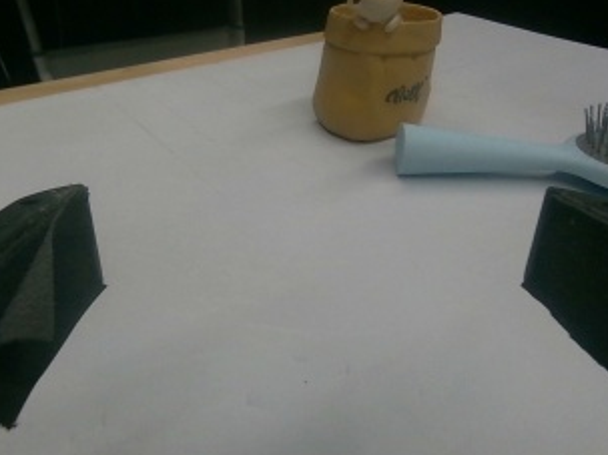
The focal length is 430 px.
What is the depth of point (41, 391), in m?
0.148
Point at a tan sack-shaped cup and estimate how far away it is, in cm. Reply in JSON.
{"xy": [372, 89], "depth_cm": 27.7}
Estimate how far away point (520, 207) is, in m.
0.243
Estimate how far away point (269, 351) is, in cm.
16.4
